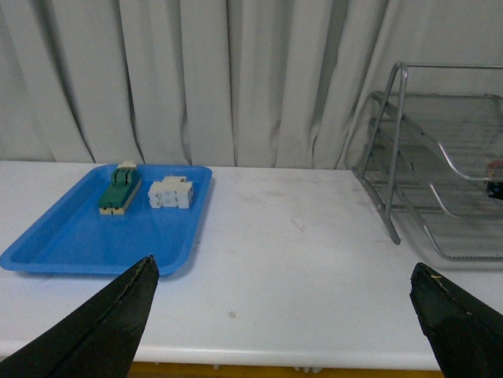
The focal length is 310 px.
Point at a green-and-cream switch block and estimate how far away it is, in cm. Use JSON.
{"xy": [119, 190], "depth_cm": 60.6}
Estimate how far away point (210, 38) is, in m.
0.590
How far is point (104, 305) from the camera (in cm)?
7.4
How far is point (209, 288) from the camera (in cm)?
43.6
